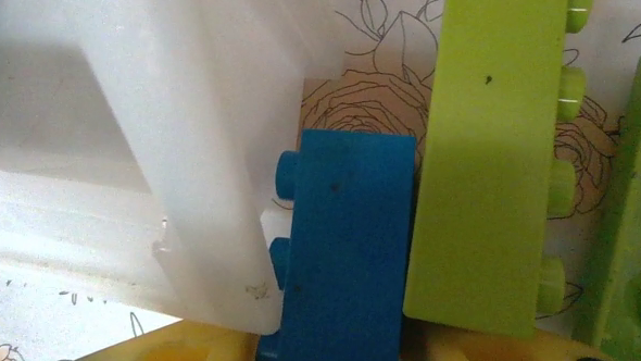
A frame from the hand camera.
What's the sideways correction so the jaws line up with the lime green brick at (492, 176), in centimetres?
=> It comes to 2.4 cm right.
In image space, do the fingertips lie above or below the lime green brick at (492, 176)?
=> The fingertips appear below the lime green brick at (492, 176) in the photo.
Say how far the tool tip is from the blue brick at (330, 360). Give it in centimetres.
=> 2.5 cm from the fingertips.
